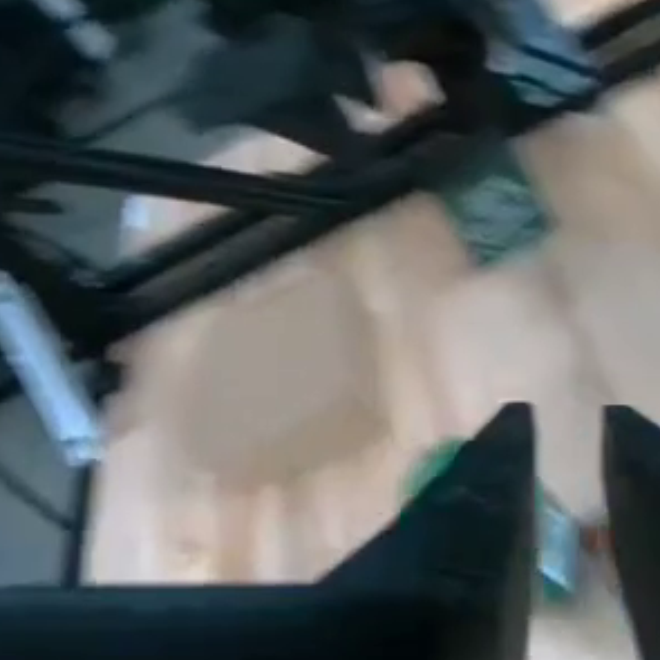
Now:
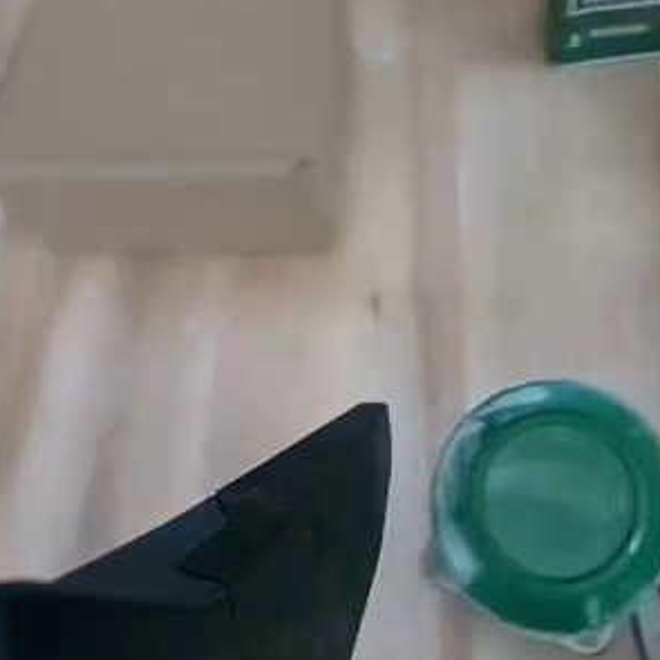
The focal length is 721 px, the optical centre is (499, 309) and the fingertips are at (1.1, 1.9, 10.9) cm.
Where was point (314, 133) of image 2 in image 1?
[345, 373]
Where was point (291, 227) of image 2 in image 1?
[358, 429]
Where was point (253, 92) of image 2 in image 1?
[313, 364]
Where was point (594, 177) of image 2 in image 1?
[528, 331]
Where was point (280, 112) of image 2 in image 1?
[328, 369]
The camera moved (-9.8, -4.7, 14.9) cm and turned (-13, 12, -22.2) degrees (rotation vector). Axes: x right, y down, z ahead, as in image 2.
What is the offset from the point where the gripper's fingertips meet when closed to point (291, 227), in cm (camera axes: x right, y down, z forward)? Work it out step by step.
Match in image 1: (358, 429)
Lens distortion: small
With the camera's turn undone = (358, 429) rotated by (13, -12, 22.2) degrees = (190, 174)
Disparity in x = 190 - 291 = -101 px
Pixels from centre = 190 - 499 = -309 px
Depth = (focal length * move right - pixels from centre * move ahead) / disparity = (721 * (-9.8) - (-309) * 14.9) / (-101) = (-7065.8 - (-4604.1)) / (-101) = -2461.7 / (-101) = 24.4 cm
Right of the camera = (x - centre x) * depth / focal length = (291 - 499) * 24.4 / 721 = -7.0 cm
Down from the camera = (y - centre y) * depth / focal length = (227 - 309) * 24.4 / 721 = -2.8 cm
From the fingertips = (right, down, depth) - fingertips = (-7.0, -2.8, 24.4) - (1.1, 1.9, 10.9) = (-8.1, -4.7, 13.5) cm
Would closing now pinch that exact spot? no
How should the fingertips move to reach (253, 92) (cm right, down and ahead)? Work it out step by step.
Match in image 1: (313, 364)
Lens distortion: small
With the camera's turn undone = (313, 364) rotated by (13, -12, 22.2) degrees = (163, 87)
Disparity in x = 163 - 253 = -90 px
Pixels from centre = 163 - 499 = -336 px
Depth = (focal length * move right - pixels from centre * move ahead) / disparity = (721 * (-9.8) - (-336) * 14.9) / (-90) = (-7065.8 - (-5006.4)) / (-90) = -2059.4 / (-90) = 22.9 cm
Right of the camera = (x - centre x) * depth / focal length = (253 - 499) * 22.9 / 721 = -7.8 cm
Down from the camera = (y - centre y) * depth / focal length = (92 - 309) * 22.9 / 721 = -6.9 cm
From the fingertips = (right, down, depth) - fingertips = (-7.8, -6.9, 22.9) - (1.1, 1.9, 10.9) = (-8.9, -8.8, 12.0) cm
Would closing now pinch that exact spot? no
